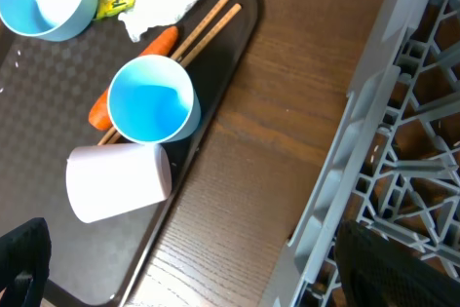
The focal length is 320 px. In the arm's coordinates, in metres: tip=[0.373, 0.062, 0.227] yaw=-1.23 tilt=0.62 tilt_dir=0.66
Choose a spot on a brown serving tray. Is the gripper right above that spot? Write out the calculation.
Brown serving tray: pixel (22, 126)
Where the gripper would land: (248, 198)
Gap right in the picture ~ -0.273 m
Gap up in the picture ~ 0.082 m
Picture right, in the arm's axes = (cos(yaw), sin(yaw)) = (cos(-1.23), sin(-1.23)) = (0.334, -0.942)
Picture up, in the arm's axes = (-sin(yaw), cos(yaw)) = (0.942, 0.334)
Move = gap right * picture right + gap up * picture up = -0.273 * (0.334, -0.942) + 0.082 * (0.942, 0.334) = (-0.014, 0.285) m
Goal = tip + move = (0.373, 0.062) + (-0.014, 0.285) = (0.359, 0.347) m
Distance to move = sqrt((-0.014)**2 + 0.285**2) = 0.285 m
Lined up (within 0.02 m)? 0.285 >= 0.02, so no
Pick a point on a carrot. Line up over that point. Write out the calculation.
Carrot: pixel (159, 48)
Where the gripper would land: (248, 198)
Gap right in the picture ~ -0.090 m
Gap up in the picture ~ 0.157 m
Picture right, in the arm's axes = (cos(yaw), sin(yaw)) = (cos(-1.23), sin(-1.23)) = (0.334, -0.942)
Picture up, in the arm's axes = (-sin(yaw), cos(yaw)) = (0.942, 0.334)
Move = gap right * picture right + gap up * picture up = -0.090 * (0.334, -0.942) + 0.157 * (0.942, 0.334) = (0.118, 0.137) m
Goal = tip + move = (0.373, 0.062) + (0.118, 0.137) = (0.491, 0.199) m
Distance to move = sqrt(0.118**2 + 0.137**2) = 0.181 m
Lined up to begin with (within 0.02 m)? 0.181 >= 0.02, so no
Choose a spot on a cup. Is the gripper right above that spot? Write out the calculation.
Cup: pixel (153, 105)
Where the gripper would land: (248, 198)
Gap right in the picture ~ -0.096 m
Gap up in the picture ~ 0.095 m
Picture right, in the arm's axes = (cos(yaw), sin(yaw)) = (cos(-1.23), sin(-1.23)) = (0.334, -0.942)
Picture up, in the arm's axes = (-sin(yaw), cos(yaw)) = (0.942, 0.334)
Move = gap right * picture right + gap up * picture up = -0.096 * (0.334, -0.942) + 0.095 * (0.942, 0.334) = (0.057, 0.122) m
Goal = tip + move = (0.373, 0.062) + (0.057, 0.122) = (0.430, 0.184) m
Distance to move = sqrt(0.057**2 + 0.122**2) = 0.135 m
Lined up (within 0.02 m)? 0.135 >= 0.02, so no
